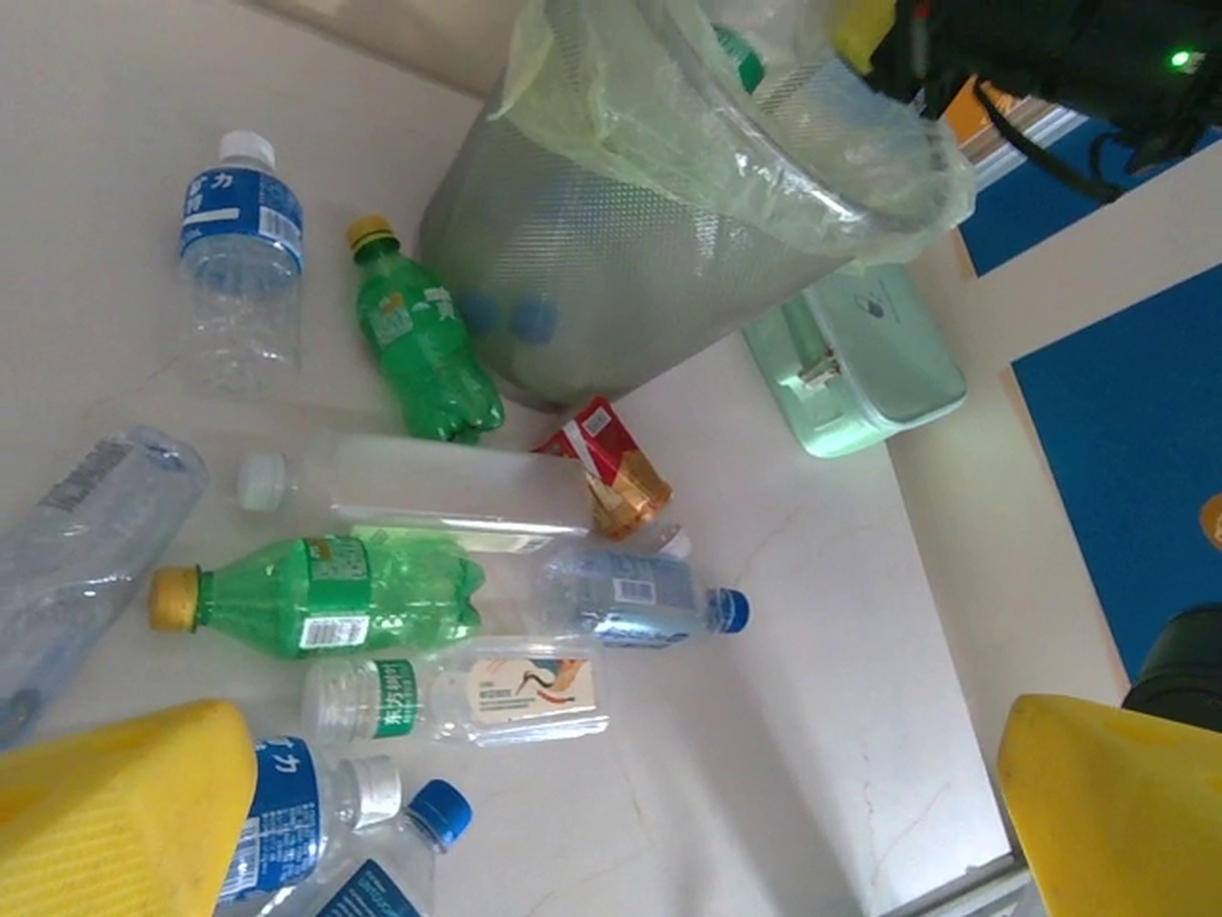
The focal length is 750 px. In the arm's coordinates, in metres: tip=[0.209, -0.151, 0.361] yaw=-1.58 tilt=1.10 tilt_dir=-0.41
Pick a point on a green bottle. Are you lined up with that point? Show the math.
Green bottle: pixel (413, 329)
Where the gripper would land if lowered vertically: (163, 838)
Gap right in the image: about 0.058 m
Gap up in the image: about 0.278 m
Image right, in the arm's axes = (cos(yaw), sin(yaw)) = (cos(-1.58), sin(-1.58)) = (-0.009, -1.000)
Image up, in the arm's axes = (-sin(yaw), cos(yaw)) = (1.000, -0.009)
Move = gap right * image right + gap up * image up = 0.058 * (-0.009, -1.000) + 0.278 * (1.000, -0.009) = (0.277, -0.061) m
New position = tip + move = (0.209, -0.151) + (0.277, -0.061) = (0.486, -0.212) m
Distance to move = sqrt(0.277^2 + (-0.061)^2) = 0.284 m
Lined up (within 0.02 m)? 0.284 >= 0.02, so no
